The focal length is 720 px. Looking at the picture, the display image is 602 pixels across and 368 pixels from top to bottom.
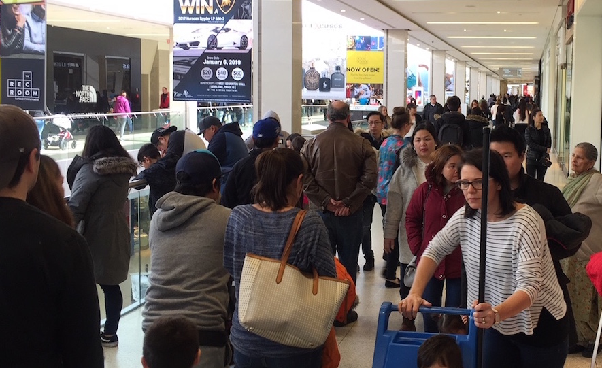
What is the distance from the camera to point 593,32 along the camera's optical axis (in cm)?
1186

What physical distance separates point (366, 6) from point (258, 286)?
15248mm

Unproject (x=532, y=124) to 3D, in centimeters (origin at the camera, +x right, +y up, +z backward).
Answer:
(416, 106, -1284)

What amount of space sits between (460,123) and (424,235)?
208 inches

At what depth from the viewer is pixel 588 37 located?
39.1 ft

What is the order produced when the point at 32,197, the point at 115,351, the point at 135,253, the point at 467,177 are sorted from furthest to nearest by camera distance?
the point at 135,253 > the point at 115,351 > the point at 467,177 > the point at 32,197

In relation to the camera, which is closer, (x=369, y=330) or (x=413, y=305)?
(x=413, y=305)

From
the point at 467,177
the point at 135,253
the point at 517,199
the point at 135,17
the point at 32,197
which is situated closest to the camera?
the point at 32,197

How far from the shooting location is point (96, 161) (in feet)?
15.1

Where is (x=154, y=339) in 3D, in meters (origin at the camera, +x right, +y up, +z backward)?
(-0.50, -0.53, -2.46)

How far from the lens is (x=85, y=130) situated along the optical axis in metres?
14.7

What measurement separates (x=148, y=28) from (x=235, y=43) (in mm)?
23573

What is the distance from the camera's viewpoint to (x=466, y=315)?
2543mm

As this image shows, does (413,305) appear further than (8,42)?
No

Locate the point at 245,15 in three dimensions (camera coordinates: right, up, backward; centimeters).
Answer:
(-63, 188, -802)

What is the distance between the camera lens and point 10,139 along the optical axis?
5.86 ft

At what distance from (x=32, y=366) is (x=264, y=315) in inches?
43.6

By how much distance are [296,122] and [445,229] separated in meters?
8.20

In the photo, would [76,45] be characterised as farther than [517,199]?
Yes

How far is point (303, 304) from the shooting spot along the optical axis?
9.21ft

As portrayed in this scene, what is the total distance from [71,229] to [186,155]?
4.62 feet

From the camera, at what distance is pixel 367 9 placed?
706 inches

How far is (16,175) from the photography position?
1829 mm
